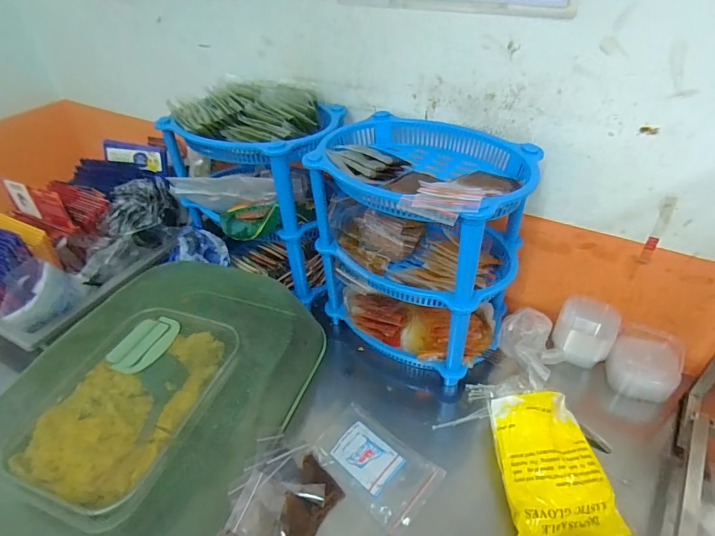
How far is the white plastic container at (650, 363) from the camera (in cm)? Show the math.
Edges: (605, 363), (684, 363)
True size ~ 11.2 cm
Apparent size = 684 - 605 = 79 px
Focal length ~ 430 px
Distance from the camera = focal length * true size / apparent size = 430 * 11.2 / 79 = 61.0 cm
